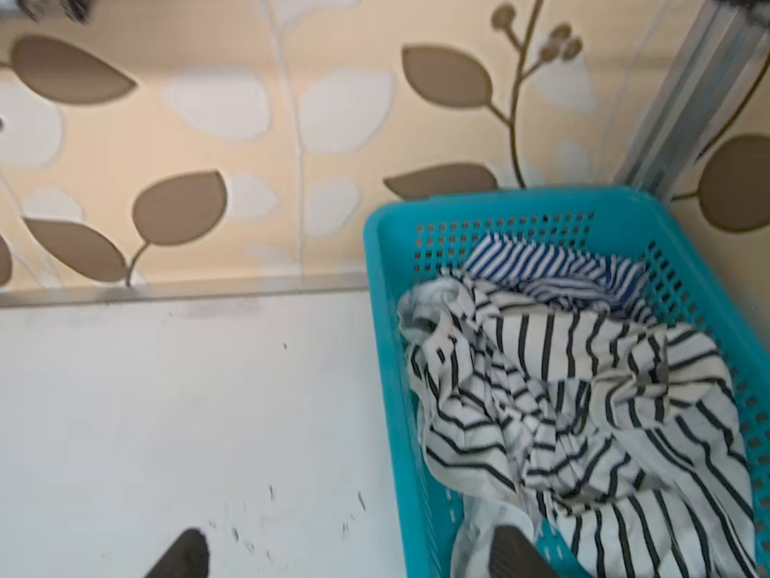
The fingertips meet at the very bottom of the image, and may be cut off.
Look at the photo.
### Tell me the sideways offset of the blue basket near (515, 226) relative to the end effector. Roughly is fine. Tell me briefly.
Approximately 16 centimetres right.

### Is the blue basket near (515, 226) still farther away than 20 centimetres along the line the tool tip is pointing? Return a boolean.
True

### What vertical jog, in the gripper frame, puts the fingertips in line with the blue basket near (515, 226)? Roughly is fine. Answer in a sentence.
It's 5 centimetres down in the gripper's frame.

